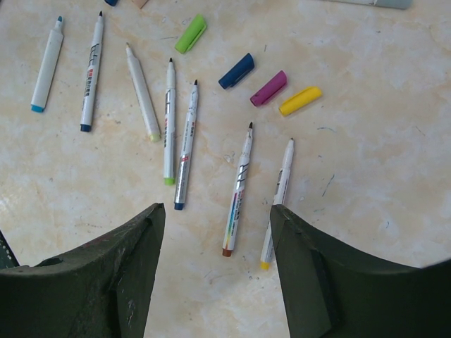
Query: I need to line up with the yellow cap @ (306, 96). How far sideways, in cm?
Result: 8.2 cm to the right
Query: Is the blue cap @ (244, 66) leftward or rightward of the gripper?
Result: Right
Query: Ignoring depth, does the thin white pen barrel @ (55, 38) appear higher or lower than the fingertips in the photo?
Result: Higher
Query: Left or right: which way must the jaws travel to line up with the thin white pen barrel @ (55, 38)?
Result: Left
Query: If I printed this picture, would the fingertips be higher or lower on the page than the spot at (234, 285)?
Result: Higher
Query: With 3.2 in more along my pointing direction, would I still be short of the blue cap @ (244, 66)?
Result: Yes
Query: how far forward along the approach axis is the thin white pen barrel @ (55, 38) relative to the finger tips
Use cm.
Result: 23.1 cm
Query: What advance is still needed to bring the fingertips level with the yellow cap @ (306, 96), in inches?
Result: 5.7 in
